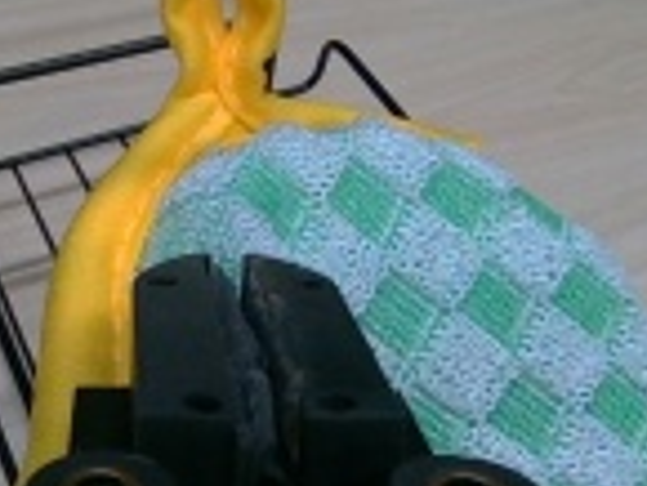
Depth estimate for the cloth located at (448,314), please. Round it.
13 centimeters.
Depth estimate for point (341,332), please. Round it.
9 centimeters.
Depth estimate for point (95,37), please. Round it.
38 centimeters.
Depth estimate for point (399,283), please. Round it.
13 centimeters.
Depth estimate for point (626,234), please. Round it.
35 centimeters.
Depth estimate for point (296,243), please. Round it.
13 centimeters.
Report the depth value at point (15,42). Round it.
37 centimeters.
